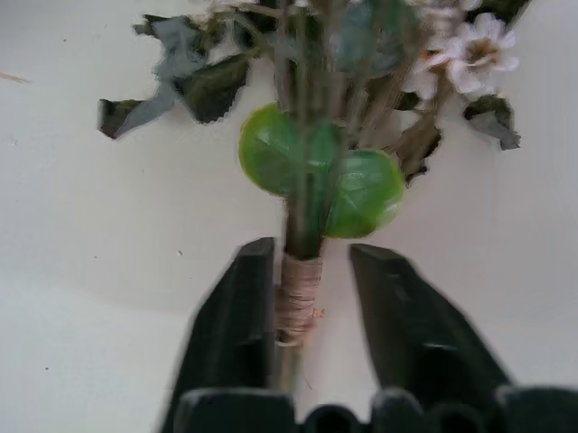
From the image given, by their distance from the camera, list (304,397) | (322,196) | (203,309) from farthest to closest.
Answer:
(304,397), (322,196), (203,309)

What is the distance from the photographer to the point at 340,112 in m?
0.092

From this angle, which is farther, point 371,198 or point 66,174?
point 66,174

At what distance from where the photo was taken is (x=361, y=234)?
102 mm

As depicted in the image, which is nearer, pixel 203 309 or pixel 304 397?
pixel 203 309

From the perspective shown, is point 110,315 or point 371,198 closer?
point 371,198

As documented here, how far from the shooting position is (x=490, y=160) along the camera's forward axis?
0.132m

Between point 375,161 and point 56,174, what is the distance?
0.115 meters

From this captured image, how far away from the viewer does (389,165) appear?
100 millimetres

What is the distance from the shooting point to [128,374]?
13.4 cm

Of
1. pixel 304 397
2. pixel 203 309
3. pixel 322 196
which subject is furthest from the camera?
pixel 304 397

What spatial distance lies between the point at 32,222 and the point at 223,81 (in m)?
0.091

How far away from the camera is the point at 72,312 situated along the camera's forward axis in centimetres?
13.3

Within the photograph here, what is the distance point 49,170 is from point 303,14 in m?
0.109

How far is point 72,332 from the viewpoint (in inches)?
5.25

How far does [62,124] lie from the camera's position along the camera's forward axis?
0.132m

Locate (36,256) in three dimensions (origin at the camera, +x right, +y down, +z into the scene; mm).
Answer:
(-93, 15, 133)

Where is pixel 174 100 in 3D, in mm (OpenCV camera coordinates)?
(-36, -38, 117)

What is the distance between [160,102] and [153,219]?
0.042m

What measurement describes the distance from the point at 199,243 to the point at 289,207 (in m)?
0.047

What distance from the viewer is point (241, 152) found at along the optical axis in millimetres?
99

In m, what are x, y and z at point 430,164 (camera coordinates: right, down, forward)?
(0.053, -0.019, 0.128)

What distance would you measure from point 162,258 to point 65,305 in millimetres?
41
